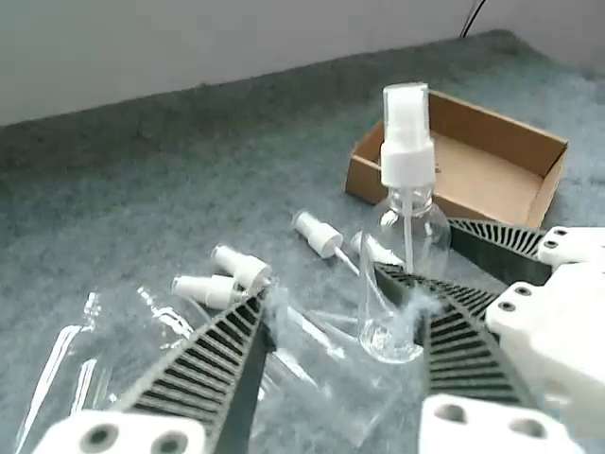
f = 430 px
Input: i need the depth for point 511,406
Roughly is fine.
Output: About 79 millimetres.
Input: How far is point 140,245 from me, looking through this camera? Roughly is fine.
Output: About 324 millimetres.
Input: What's the range from the camera to the capped bottle at pixel 405,255? Roughly is fine.
Output: About 195 millimetres.
Input: Between point 185,380 and point 134,285, which is at greater depth?
Output: Point 134,285.
Input: Does the camera see point 198,110 from a shorter distance than point 271,220?
Output: No.
Input: distance the capped bottle at pixel 405,255 and point 271,220
Roughly is fine.
Output: About 174 millimetres.
Input: i need the depth for point 5,224
Roughly is fine.
Output: About 329 millimetres.
